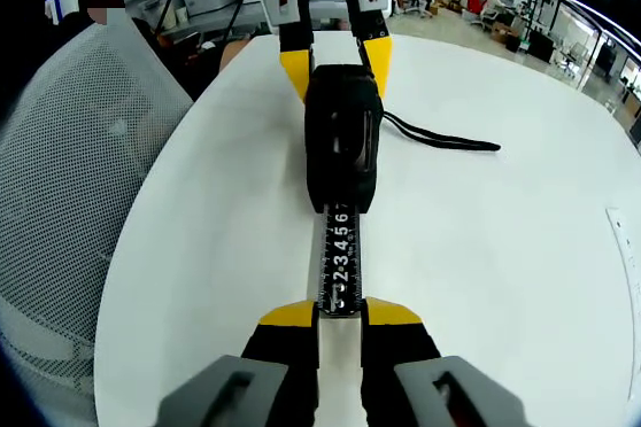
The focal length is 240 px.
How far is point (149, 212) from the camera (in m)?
0.168
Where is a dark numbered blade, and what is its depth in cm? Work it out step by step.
Position in the image: (340, 287)
Edge pixels: (322, 259), (360, 259)
Apparent size = 360 - 322 = 38 px
Actual size ≈ 2.1 cm
Depth = focal length * actual size / apparent size = 240 * 2.1 / 38 = 13.3 cm
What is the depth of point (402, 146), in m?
0.223
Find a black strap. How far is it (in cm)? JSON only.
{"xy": [437, 140], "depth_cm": 22.6}
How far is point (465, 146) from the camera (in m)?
0.222
